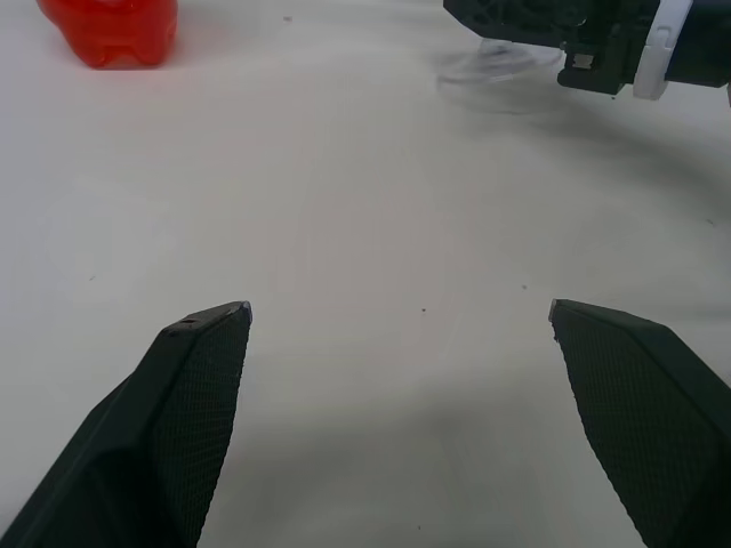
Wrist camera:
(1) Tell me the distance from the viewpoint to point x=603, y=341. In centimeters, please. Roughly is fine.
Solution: 8 cm
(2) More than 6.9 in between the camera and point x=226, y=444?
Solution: no
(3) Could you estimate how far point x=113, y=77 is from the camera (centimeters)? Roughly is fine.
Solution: 22 cm
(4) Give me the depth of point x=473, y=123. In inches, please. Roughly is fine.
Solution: 9 in
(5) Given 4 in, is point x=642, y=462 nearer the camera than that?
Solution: yes
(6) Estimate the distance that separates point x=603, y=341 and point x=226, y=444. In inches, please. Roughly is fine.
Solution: 3 in
